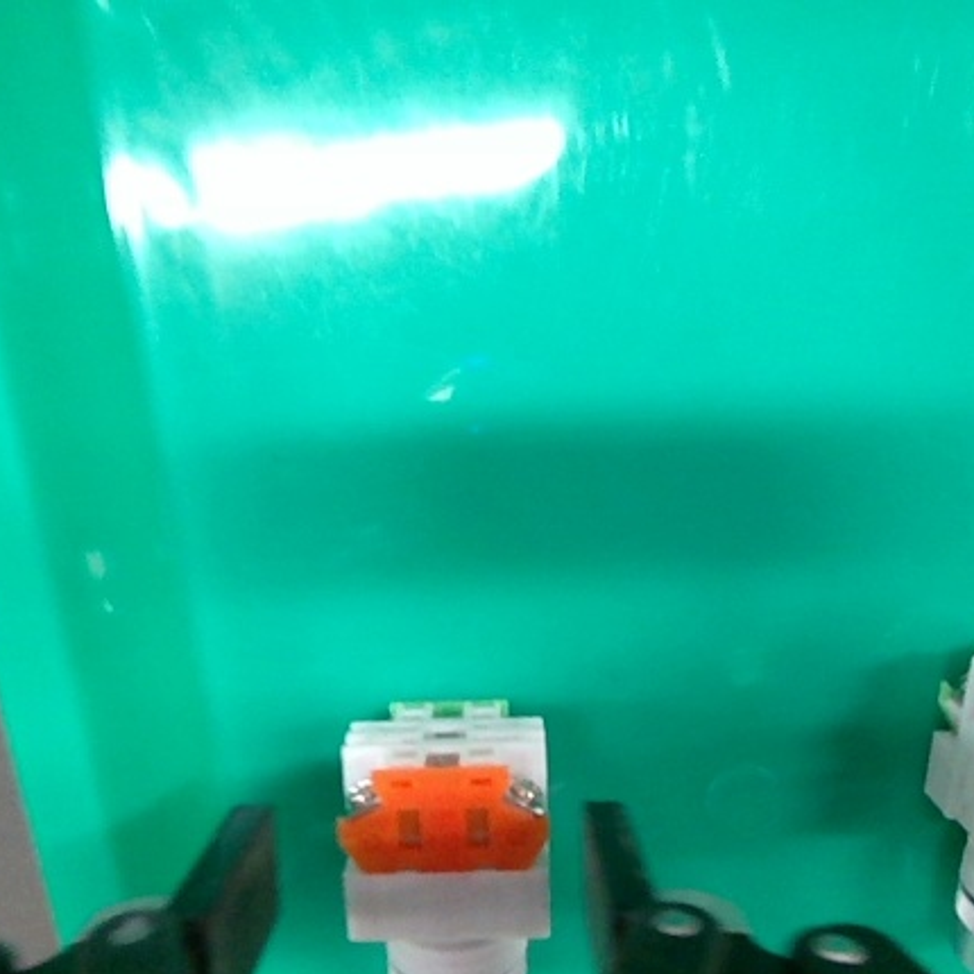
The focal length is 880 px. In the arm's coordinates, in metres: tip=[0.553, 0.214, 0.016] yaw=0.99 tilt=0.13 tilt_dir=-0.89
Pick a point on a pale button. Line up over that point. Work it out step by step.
Pale button: at (440, 873)
Going straight down, the gripper lands at: (429, 885)
Error right in the picture ≈ 0.003 m
Error up in the picture ≈ 0.009 m
Picture right, in the arm's axes = (cos(yaw), sin(yaw)) = (cos(0.99), sin(0.99)) = (0.549, 0.836)
Picture up, in the arm's axes = (-sin(yaw), cos(yaw)) = (-0.836, 0.549)
Move = error right * picture right + error up * picture up = 0.003 * (0.549, 0.836) + 0.009 * (-0.836, 0.549) = (-0.006, 0.007) m
New position = tip + move = (0.553, 0.214) + (-0.006, 0.007) = (0.547, 0.221) m
Length of the move = sqrt((-0.006)^2 + 0.007^2) = 0.009 m
Lined up to begin with (within 0.02 m)? 0.009 < 0.02, so yes
